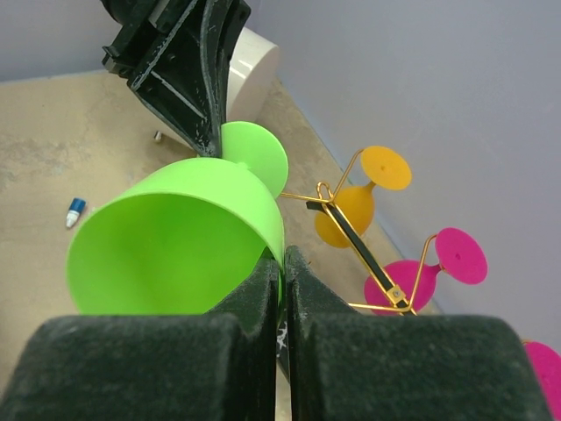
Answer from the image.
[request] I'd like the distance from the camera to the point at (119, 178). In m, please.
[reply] around 0.652 m
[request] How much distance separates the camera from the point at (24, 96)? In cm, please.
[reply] around 68.0 cm
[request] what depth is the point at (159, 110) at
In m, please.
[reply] around 0.264 m
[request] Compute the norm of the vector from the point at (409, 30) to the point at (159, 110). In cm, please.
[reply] around 51.5 cm
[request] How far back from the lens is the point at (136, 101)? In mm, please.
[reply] around 750 mm
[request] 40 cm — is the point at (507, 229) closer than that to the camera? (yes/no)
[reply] no
